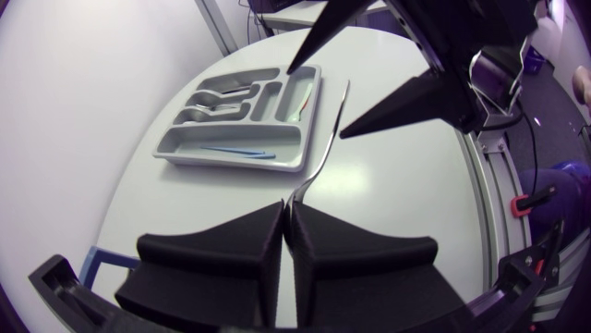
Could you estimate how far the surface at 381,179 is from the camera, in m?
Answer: About 0.288 m
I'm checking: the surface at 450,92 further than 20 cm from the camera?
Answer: Nope
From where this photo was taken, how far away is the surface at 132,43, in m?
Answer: About 0.548 m
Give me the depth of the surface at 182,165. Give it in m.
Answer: About 0.451 m
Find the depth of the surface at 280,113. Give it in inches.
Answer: About 15.9 in
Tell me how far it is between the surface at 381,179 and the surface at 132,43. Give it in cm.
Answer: About 88.4 cm
